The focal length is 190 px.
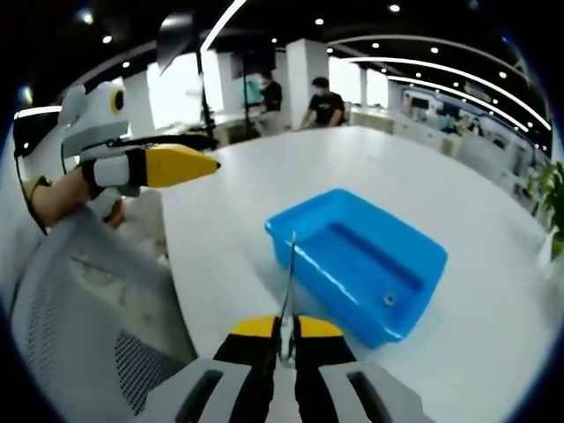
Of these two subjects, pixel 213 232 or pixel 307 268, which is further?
pixel 213 232

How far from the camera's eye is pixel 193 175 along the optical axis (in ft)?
0.366

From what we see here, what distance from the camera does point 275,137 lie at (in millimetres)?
772

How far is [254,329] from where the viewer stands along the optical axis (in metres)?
0.082

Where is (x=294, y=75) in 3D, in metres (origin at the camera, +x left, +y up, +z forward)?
(-0.209, 3.040, 2.875)

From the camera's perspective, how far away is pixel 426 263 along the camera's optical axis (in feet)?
0.516

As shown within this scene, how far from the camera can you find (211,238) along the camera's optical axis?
0.260 metres

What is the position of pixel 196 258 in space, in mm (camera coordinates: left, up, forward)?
(117, -44, 229)

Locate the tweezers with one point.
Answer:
(290, 274)

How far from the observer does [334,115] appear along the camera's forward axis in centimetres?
193.0

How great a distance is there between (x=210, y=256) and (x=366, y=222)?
20.7 centimetres

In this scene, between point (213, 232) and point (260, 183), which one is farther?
point (260, 183)

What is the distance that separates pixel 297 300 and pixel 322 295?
30mm

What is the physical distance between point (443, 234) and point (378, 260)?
0.159m

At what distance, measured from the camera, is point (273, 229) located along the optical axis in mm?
186

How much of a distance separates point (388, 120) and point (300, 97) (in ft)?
5.964

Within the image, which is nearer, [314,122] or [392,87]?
[314,122]

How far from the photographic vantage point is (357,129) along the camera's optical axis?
0.936 metres
